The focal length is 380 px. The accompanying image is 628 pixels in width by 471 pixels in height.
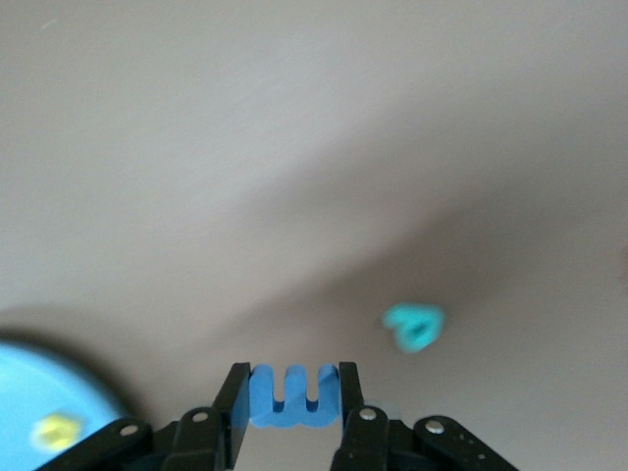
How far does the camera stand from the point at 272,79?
0.730 ft

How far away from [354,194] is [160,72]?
13.7 cm

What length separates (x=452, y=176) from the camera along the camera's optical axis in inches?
9.12

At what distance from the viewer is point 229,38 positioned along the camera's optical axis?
21.8 cm

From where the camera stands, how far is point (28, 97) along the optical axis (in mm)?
229

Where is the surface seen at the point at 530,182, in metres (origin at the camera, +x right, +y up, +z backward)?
(0.131, 0.035, -0.231)

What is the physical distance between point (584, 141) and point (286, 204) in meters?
0.183

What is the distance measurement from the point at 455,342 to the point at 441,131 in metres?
0.139

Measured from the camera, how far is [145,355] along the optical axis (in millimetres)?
266

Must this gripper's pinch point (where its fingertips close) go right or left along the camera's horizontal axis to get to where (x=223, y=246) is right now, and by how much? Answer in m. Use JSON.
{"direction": "left", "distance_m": 0.051}

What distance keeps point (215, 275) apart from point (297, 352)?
7.8cm

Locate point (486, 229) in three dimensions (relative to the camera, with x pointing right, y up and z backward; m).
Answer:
(0.107, 0.007, -0.239)

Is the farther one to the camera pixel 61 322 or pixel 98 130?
pixel 61 322

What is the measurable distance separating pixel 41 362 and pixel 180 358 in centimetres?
8.3

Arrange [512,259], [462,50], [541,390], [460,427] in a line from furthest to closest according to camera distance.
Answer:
[541,390]
[512,259]
[462,50]
[460,427]

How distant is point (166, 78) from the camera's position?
22.4cm

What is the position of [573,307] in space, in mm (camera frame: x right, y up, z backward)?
(170, -45, -249)

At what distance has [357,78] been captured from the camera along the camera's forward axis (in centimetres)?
22.1

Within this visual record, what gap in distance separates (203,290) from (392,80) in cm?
17.8

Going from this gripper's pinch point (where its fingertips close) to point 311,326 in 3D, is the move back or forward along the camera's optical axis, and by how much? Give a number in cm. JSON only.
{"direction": "forward", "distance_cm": 9.3}

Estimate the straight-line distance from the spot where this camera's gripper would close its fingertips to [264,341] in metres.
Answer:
0.101

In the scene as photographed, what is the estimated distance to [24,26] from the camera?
0.721ft

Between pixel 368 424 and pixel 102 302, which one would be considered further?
pixel 102 302

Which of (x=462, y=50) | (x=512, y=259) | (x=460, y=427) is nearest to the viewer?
(x=460, y=427)

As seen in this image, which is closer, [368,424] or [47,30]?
[368,424]

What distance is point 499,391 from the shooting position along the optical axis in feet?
0.868

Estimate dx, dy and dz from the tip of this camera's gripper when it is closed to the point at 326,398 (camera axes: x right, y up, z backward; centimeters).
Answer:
(1.4, -0.2, 1.1)
